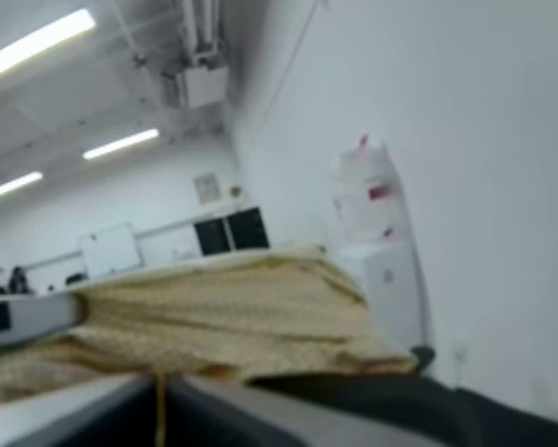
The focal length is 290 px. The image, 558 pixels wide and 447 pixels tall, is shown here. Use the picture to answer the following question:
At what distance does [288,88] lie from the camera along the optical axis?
2.289 meters

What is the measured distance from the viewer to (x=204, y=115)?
15.761 ft

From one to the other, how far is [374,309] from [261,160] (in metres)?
2.788

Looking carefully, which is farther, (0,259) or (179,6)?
(0,259)

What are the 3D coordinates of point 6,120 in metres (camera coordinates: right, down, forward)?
(-3.567, -1.561, 2.674)

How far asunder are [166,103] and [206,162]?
1607 millimetres

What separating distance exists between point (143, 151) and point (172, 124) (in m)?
0.895

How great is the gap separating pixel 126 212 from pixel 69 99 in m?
2.418

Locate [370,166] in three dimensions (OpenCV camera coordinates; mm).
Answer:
(447, -271, 1476)

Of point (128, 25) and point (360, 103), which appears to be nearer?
point (360, 103)

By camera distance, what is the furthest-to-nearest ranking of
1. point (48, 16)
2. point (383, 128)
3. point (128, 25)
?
1. point (128, 25)
2. point (48, 16)
3. point (383, 128)

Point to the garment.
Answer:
[229, 312]

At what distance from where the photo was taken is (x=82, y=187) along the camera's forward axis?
462.1cm

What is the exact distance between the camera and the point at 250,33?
2.549 m

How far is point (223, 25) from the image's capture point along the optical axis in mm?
2999

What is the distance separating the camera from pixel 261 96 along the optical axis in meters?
2.961

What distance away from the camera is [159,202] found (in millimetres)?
5100

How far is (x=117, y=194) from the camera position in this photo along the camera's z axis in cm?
484.6
